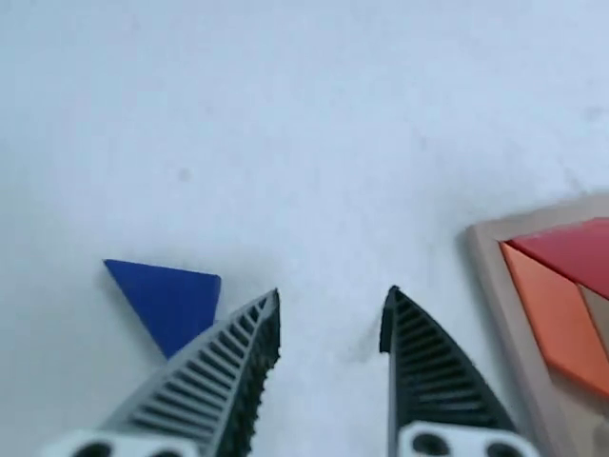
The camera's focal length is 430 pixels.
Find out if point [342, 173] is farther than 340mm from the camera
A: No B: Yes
A

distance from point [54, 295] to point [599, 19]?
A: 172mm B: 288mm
B

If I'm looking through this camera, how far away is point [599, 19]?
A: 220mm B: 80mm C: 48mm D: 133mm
A

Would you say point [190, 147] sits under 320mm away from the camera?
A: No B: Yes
B

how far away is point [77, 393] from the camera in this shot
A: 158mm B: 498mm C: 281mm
A

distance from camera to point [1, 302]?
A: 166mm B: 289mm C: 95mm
A

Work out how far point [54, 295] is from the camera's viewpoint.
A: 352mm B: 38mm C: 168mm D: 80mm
C

